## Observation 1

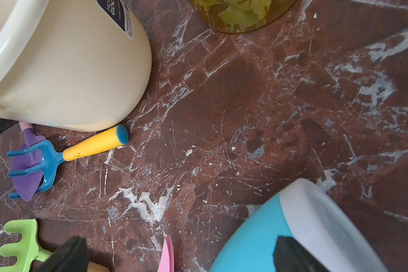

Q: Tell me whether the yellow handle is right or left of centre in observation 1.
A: left
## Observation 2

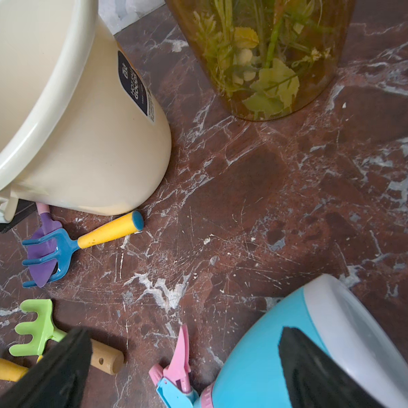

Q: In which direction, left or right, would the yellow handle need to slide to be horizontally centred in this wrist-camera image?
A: right
